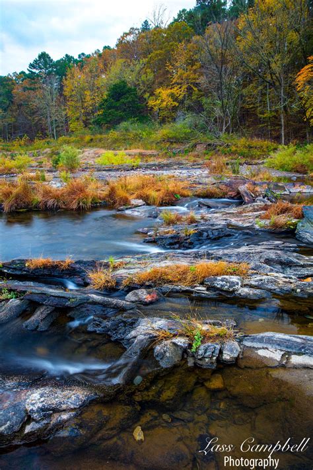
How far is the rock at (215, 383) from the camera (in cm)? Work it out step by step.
Edge pixels: (204, 382), (224, 382)
Real size: about 18.9 cm
Apparent size = 224 - 204 = 20 px
Focal length: about 300 px
Distance from the camera = focal length * real size / apparent size = 300 * 18.9 / 20 = 283.5 cm
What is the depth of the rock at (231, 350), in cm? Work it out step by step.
Edge pixels: (230, 340), (230, 363)
Real size: about 23.9 cm
Apparent size = 363 - 340 = 23 px
Distance from the camera = focal length * real size / apparent size = 300 * 23.9 / 23 = 311.7 cm
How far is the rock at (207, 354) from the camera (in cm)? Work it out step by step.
Edge pixels: (194, 355), (219, 355)
Real size: about 25.7 cm
Apparent size = 219 - 194 = 25 px
Distance from the camera = focal length * real size / apparent size = 300 * 25.7 / 25 = 308.4 cm
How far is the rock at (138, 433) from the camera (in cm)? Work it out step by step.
Edge pixels: (138, 426), (138, 441)
Real size: about 12.6 cm
Apparent size = 441 - 426 = 15 px
Distance from the camera = focal length * real size / apparent size = 300 * 12.6 / 15 = 252.0 cm
